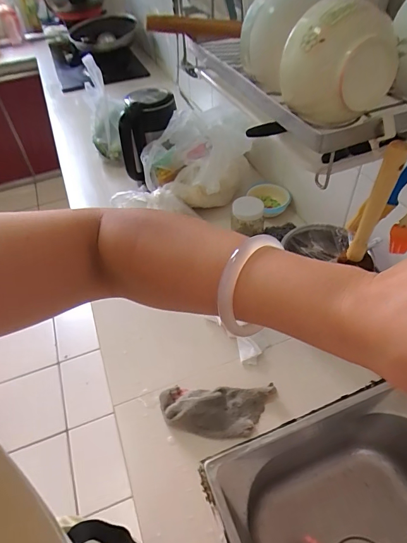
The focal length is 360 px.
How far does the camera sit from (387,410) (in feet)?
1.986

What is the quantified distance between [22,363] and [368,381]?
4.405 feet

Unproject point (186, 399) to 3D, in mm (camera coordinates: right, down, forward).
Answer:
(-28, 206, 587)

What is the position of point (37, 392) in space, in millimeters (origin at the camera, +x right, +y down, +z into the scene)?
(-646, 472, 1420)

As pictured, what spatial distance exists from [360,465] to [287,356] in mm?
258

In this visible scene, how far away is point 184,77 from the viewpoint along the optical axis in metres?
1.211

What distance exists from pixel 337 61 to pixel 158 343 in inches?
21.36

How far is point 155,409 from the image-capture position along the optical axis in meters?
0.614

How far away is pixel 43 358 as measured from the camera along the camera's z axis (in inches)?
59.45

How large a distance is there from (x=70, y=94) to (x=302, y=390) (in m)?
1.814

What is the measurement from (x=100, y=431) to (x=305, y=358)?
3.170 feet

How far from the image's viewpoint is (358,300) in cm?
18.7

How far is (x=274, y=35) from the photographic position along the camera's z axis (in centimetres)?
42.0

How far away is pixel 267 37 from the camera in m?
0.421

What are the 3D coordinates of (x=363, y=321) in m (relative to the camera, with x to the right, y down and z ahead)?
(0.079, 0.025, 0.180)

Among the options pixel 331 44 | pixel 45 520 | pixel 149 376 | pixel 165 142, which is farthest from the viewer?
pixel 165 142

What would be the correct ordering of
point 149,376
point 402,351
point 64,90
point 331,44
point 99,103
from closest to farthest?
1. point 402,351
2. point 331,44
3. point 149,376
4. point 99,103
5. point 64,90

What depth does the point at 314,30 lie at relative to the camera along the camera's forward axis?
0.333 meters

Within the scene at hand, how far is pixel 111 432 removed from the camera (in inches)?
52.63

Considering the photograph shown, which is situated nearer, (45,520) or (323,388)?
(45,520)

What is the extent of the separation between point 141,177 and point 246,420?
678mm

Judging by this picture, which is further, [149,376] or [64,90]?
[64,90]
